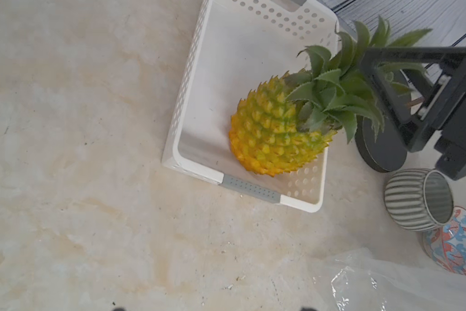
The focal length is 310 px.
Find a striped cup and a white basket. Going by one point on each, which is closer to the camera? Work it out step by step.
Striped cup: at (418, 199), depth ≈ 49.0 cm
White basket: at (198, 44), depth ≈ 35.9 cm
Comparison: 35.9 < 49.0
Answer: white basket
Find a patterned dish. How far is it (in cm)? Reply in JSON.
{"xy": [454, 243], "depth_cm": 53.6}
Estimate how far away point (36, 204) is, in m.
0.324
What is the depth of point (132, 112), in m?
0.390
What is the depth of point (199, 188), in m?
0.410
